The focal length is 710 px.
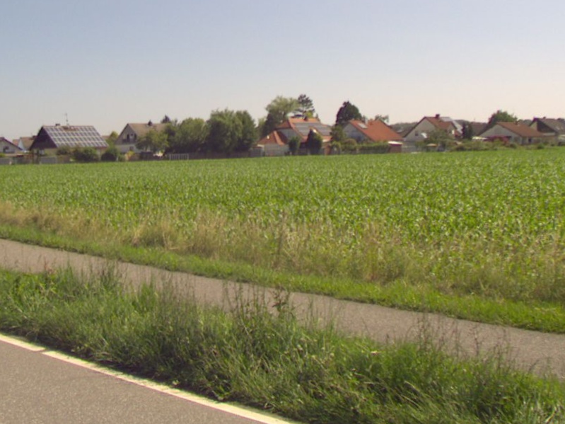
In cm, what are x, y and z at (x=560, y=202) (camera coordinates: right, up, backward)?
(776, 33, -2163)

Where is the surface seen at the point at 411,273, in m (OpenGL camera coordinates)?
(1.61, -0.74, -9.54)

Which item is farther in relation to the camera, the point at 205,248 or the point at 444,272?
the point at 205,248

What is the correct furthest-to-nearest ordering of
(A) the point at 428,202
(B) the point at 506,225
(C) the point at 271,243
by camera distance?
(A) the point at 428,202 → (B) the point at 506,225 → (C) the point at 271,243

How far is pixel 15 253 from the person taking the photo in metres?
11.6

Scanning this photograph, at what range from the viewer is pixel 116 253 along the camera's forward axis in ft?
37.4

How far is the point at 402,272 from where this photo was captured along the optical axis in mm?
9601

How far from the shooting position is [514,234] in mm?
16307

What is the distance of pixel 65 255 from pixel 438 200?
13862 mm

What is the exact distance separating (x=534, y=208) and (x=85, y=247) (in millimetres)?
13275

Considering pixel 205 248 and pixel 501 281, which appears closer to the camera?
pixel 501 281

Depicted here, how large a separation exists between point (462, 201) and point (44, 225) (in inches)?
497

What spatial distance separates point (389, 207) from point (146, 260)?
1125cm

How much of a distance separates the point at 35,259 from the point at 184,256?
2.42 metres

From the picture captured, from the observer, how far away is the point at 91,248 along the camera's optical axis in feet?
38.9

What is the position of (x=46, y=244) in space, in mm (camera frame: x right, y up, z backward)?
(-4335, -605, -12576)

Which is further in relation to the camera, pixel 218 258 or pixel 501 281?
pixel 218 258

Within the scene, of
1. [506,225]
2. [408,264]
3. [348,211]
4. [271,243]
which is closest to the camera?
[408,264]

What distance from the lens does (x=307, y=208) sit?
22553 millimetres

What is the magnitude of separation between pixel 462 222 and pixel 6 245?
35.0ft

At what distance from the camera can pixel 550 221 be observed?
55.0ft

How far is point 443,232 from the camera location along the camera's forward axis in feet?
52.9

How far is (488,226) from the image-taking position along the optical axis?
17701 millimetres
